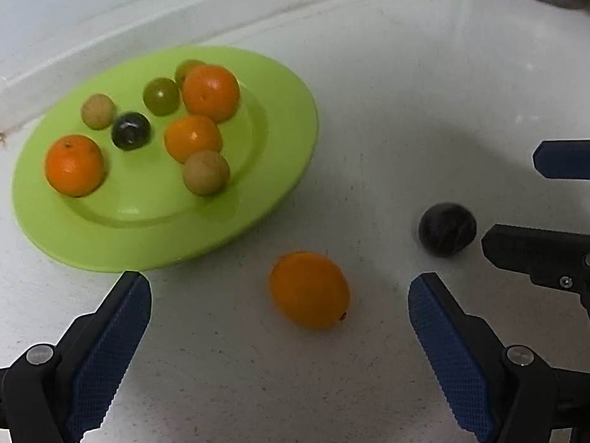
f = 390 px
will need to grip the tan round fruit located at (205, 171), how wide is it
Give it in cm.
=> About 2.7 cm
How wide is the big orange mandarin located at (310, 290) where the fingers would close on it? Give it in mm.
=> About 37 mm
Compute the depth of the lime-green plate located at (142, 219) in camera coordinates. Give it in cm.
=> About 21.3 cm
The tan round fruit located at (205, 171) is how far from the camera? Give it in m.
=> About 0.210 m
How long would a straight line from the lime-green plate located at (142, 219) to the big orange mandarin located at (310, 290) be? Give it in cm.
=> About 11.1 cm
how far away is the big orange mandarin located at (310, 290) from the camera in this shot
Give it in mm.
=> About 156 mm
